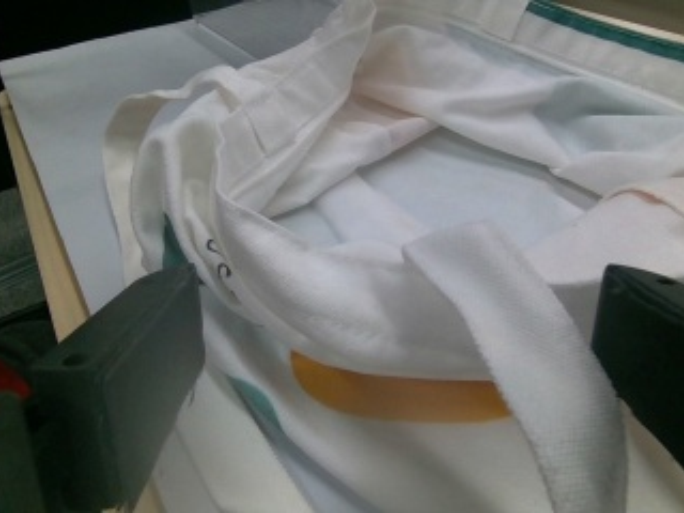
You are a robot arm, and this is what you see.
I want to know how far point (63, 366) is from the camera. 2.4 inches.
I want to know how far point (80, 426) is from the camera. 2.4 inches.
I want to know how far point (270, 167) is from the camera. 9.2 inches.
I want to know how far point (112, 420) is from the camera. 2.5 inches.
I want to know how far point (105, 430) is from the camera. 2.5 inches.
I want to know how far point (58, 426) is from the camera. 2.5 inches.
